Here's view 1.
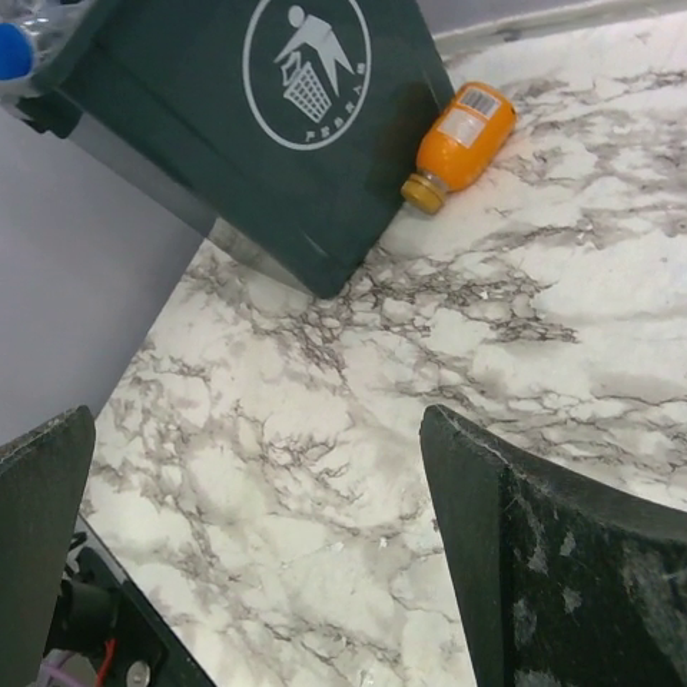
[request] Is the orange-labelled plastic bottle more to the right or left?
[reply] right
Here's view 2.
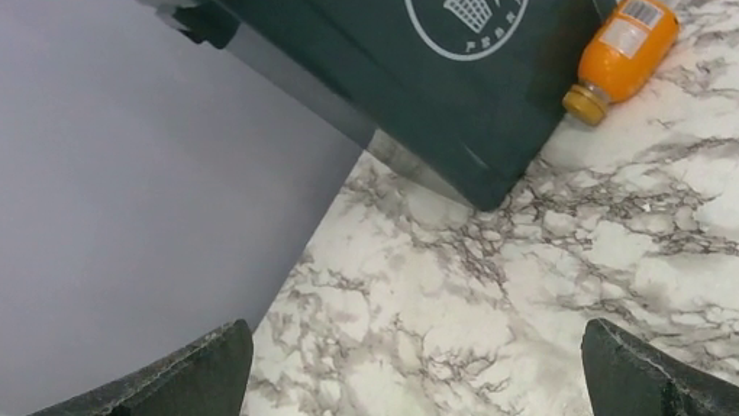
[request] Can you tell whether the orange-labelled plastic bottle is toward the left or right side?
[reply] right
